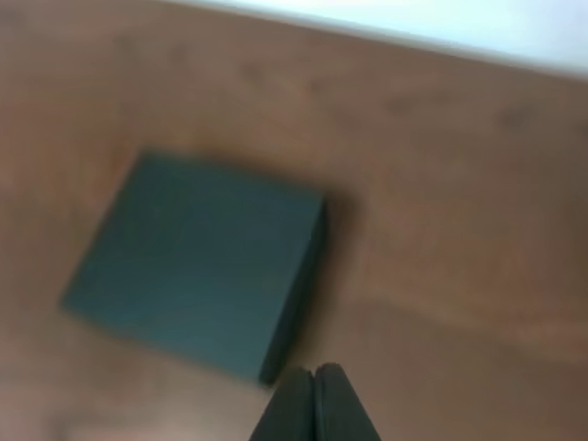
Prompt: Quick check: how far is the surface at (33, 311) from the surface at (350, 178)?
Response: 385 millimetres

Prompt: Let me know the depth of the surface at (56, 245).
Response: 591 millimetres

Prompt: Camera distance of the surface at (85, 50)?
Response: 723 millimetres

